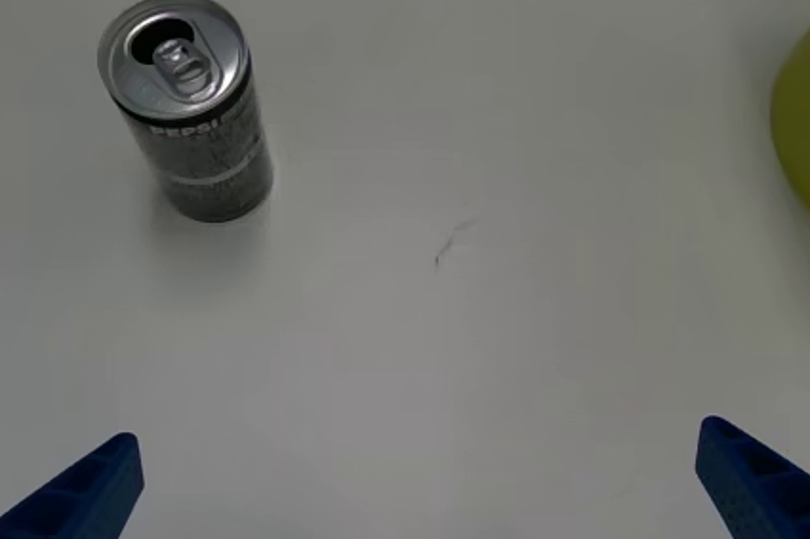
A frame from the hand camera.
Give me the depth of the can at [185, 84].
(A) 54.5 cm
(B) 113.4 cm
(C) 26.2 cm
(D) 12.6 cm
(C)
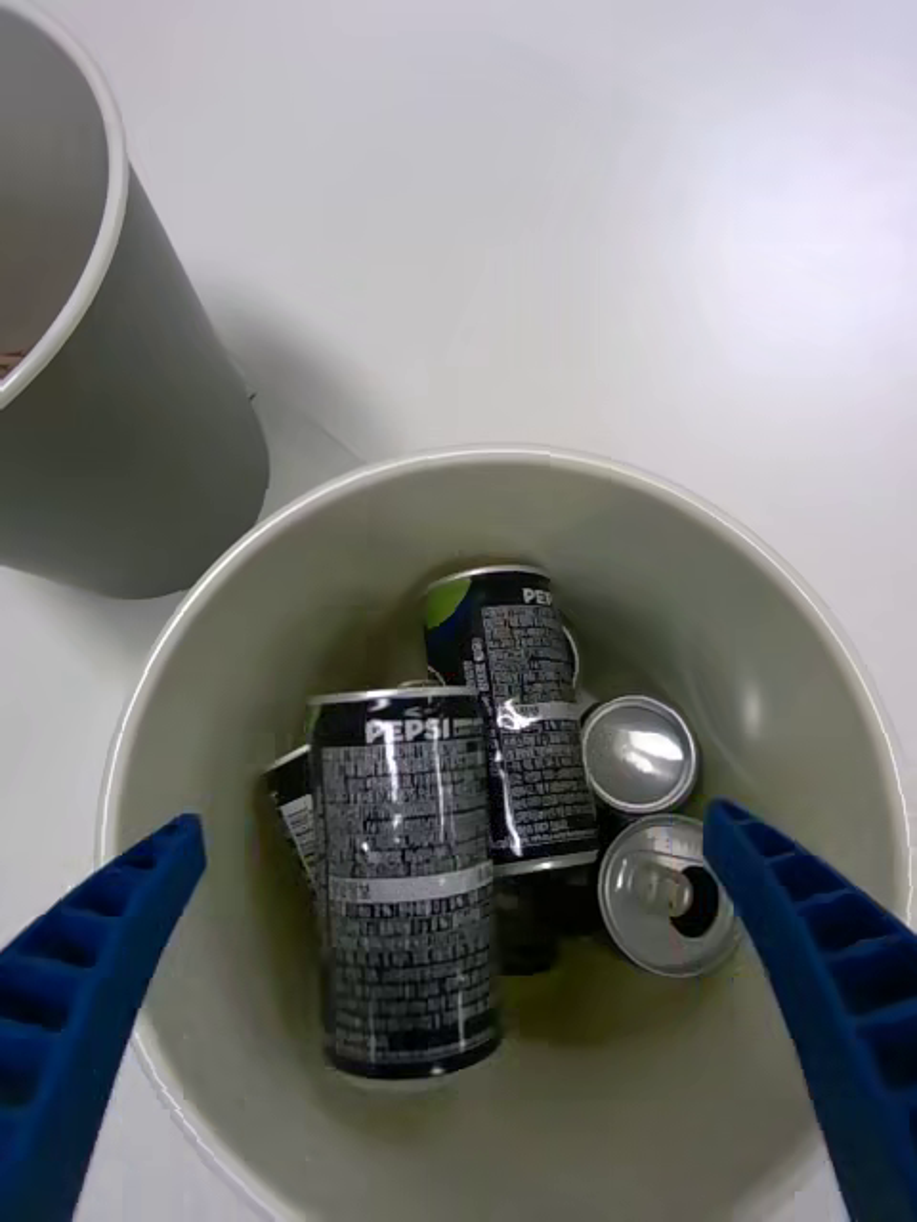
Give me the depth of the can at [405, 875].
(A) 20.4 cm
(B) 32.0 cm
(A)
